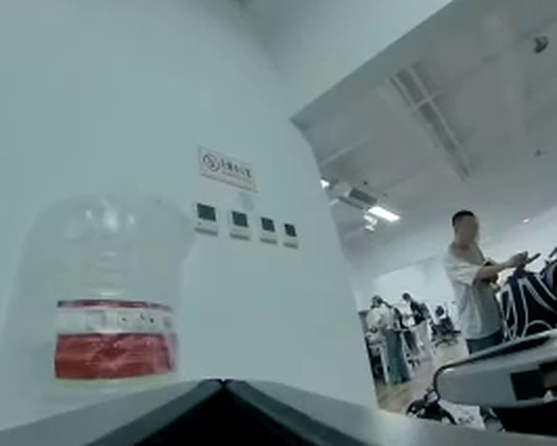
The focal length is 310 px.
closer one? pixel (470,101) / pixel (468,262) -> Pixel (468,262)
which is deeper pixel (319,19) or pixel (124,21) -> Pixel (319,19)
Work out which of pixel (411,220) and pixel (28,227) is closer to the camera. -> Pixel (28,227)
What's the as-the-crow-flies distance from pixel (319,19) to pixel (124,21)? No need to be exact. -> 1.2 metres
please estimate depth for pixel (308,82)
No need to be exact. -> 1.7 metres
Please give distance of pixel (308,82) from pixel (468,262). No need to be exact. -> 2.0 metres
